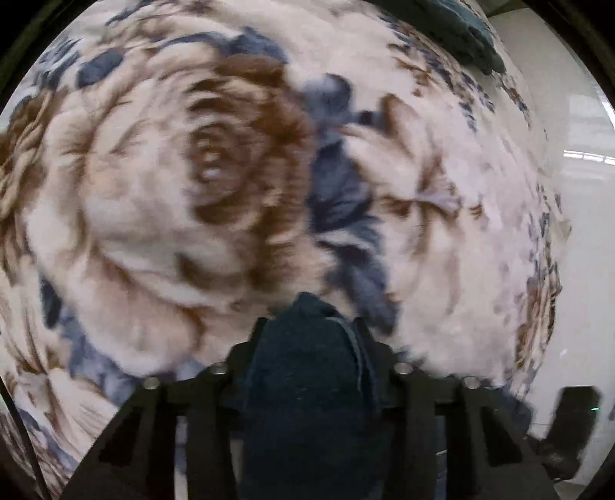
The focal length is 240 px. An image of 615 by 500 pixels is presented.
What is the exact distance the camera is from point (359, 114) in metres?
0.130

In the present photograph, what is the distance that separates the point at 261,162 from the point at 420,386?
0.398 ft

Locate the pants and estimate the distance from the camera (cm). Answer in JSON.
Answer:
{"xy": [307, 384], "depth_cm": 8.1}

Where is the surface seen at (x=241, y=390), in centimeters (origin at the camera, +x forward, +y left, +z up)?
(7.0, 2.3, -4.4)

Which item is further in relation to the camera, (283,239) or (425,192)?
(425,192)

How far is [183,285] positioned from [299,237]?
6.2 cm

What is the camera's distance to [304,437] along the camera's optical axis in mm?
64

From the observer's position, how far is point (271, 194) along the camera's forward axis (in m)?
0.113

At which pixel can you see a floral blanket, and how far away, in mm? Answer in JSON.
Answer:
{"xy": [153, 230], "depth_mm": 94}

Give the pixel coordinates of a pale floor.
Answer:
[577, 269]

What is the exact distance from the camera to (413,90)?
0.146 m

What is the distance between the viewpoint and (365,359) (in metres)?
0.084

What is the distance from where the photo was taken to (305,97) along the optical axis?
0.119 metres

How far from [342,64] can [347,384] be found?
0.646 feet

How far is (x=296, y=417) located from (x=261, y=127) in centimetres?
13.6

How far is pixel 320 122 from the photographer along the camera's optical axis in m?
0.122

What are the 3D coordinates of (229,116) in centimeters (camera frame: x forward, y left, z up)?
(10.6, 4.4, 7.8)

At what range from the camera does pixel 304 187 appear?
0.389 feet

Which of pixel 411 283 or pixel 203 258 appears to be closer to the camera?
pixel 203 258

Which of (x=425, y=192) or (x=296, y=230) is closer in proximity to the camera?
(x=296, y=230)
